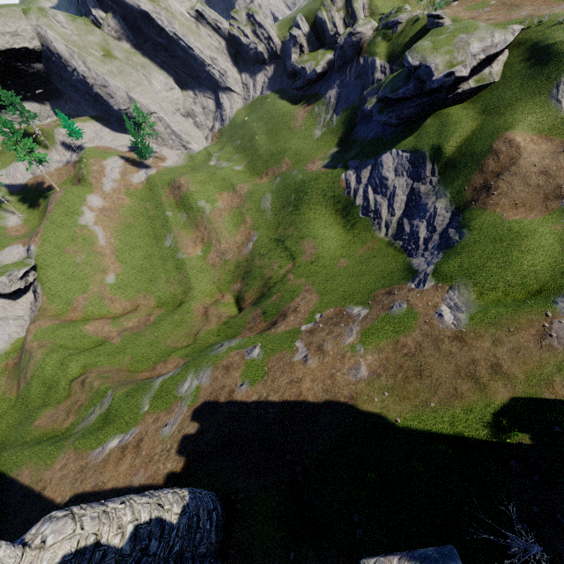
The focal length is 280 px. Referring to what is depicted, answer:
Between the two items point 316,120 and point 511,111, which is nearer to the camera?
point 511,111

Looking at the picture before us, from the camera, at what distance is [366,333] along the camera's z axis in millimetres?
23109

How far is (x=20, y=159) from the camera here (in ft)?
161

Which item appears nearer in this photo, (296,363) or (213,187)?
(296,363)

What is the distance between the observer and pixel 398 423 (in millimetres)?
17000

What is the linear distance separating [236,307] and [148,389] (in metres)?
17.3

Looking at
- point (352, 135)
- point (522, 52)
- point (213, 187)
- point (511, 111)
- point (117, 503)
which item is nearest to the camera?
point (117, 503)

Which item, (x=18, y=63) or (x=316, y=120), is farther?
(x=18, y=63)

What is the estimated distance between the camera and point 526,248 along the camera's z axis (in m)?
21.8

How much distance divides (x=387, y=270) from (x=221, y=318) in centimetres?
2263

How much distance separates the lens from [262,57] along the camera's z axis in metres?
64.9

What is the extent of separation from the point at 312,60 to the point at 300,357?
61997mm

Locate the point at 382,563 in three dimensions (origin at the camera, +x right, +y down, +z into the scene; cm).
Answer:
(143, 403, 404)

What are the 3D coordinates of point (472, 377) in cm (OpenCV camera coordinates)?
(1154, 579, 1706)

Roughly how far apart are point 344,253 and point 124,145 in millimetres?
58984

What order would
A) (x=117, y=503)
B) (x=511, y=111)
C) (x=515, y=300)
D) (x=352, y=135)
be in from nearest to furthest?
1. (x=117, y=503)
2. (x=515, y=300)
3. (x=511, y=111)
4. (x=352, y=135)

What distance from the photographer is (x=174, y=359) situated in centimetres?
3356

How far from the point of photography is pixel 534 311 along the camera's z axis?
59.8ft

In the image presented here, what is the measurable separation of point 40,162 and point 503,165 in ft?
237

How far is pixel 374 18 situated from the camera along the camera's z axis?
51094mm

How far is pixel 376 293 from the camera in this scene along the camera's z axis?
28234mm

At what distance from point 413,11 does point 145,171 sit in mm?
55678

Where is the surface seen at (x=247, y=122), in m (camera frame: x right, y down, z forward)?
(-8.05, -36.77, 65.19)
